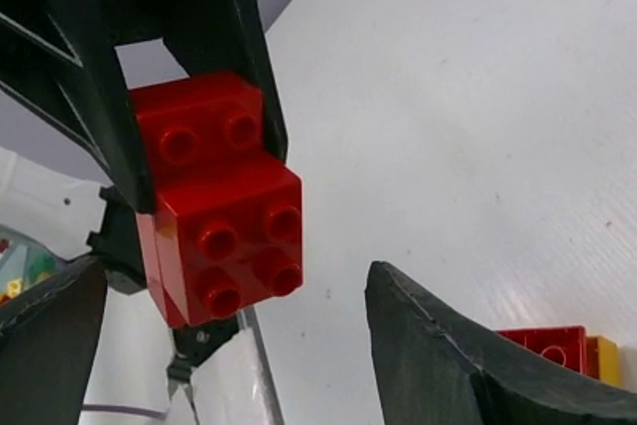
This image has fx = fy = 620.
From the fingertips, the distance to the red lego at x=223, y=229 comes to 0.014 m.
